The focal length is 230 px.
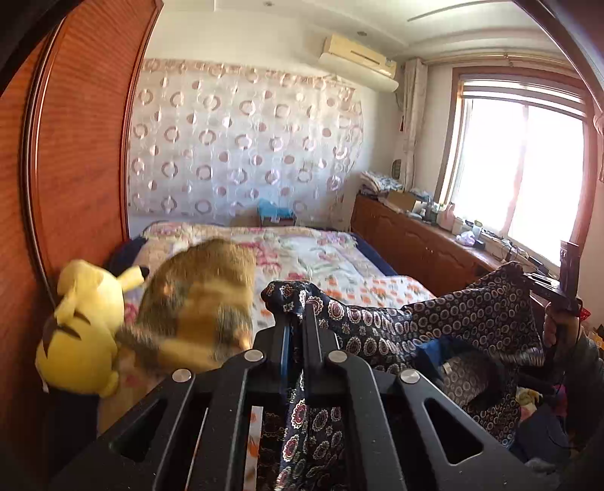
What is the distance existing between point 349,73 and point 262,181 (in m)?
1.378

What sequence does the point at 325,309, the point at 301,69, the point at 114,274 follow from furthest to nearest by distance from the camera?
the point at 301,69, the point at 114,274, the point at 325,309

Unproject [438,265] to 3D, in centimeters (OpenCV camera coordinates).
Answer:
(103.7, 9.0, 146.0)

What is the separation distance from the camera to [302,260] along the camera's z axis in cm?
124.2

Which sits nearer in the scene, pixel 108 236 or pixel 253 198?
pixel 108 236

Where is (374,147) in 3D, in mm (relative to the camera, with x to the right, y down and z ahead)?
(838, -1122, 2198)

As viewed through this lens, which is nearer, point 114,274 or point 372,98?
point 114,274

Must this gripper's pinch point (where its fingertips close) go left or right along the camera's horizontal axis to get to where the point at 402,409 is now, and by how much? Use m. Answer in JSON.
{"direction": "right", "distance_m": 0.030}

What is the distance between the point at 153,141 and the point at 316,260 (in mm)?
1688

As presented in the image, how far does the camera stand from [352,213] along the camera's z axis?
2.450 metres

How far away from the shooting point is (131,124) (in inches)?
55.19

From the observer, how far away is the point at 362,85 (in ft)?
6.032

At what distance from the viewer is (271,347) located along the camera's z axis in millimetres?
81

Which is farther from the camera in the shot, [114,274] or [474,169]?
[474,169]

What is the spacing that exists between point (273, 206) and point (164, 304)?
1905 millimetres

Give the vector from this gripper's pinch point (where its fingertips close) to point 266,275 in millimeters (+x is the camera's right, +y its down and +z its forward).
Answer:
(-132, 64, 917)

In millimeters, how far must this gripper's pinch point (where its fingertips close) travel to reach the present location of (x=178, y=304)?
248

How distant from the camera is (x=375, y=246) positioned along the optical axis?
2.119 metres

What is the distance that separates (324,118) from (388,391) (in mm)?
2283

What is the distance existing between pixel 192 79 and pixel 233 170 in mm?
950

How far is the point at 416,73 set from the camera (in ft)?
5.104

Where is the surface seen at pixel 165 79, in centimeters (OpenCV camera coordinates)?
(-111.4, -147.5, 132.3)

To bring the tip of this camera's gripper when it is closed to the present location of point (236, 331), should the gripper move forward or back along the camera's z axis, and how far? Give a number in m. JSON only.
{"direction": "forward", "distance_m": 0.157}

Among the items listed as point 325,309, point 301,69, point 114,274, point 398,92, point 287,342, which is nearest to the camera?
point 287,342

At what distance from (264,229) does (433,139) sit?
1.815 metres

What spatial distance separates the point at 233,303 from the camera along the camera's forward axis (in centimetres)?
32.8

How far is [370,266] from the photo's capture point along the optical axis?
133.7 centimetres
